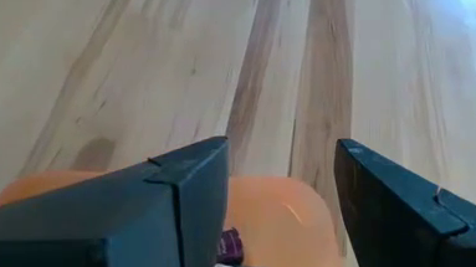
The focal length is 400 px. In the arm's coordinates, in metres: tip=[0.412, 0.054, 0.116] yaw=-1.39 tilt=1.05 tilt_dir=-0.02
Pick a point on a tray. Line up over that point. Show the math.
Tray: at (266, 199)
Going straight down, the gripper lands at: (189, 261)
Error right in the image ≈ 0.025 m
Error up in the image ≈ 0.020 m
Image right, in the arm's axes = (cos(yaw), sin(yaw)) = (cos(-1.39), sin(-1.39)) = (0.180, -0.984)
Image up, in the arm's axes = (-sin(yaw), cos(yaw)) = (0.984, 0.180)
Move = error right · image right + error up · image up = 0.025 · (0.180, -0.984) + 0.020 · (0.984, 0.180) = (0.024, -0.021) m
New position = tip + move = (0.412, 0.054) + (0.024, -0.021) = (0.436, 0.033) m
Length of the move = √(0.024² + (-0.021)²) = 0.032 m
Lined up to begin with (within 0.02 m)? 0.032 ≥ 0.02, so no
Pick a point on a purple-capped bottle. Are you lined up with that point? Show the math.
Purple-capped bottle: at (231, 241)
Going straight down, the gripper lands at: (189, 261)
Error right in the image ≈ 0.016 m
Error up in the image ≈ 0.006 m
Image right, in the arm's axes = (cos(yaw), sin(yaw)) = (cos(-1.39), sin(-1.39)) = (0.180, -0.984)
Image up, in the arm's axes = (-sin(yaw), cos(yaw)) = (0.984, 0.180)
Move = error right · image right + error up · image up = 0.016 · (0.180, -0.984) + 0.006 · (0.984, 0.180) = (0.009, -0.015) m
New position = tip + move = (0.412, 0.054) + (0.009, -0.015) = (0.421, 0.039) m
Length of the move = √(0.009² + (-0.015)²) = 0.017 m
Lined up (within 0.02 m)? 0.017 < 0.02, so yes
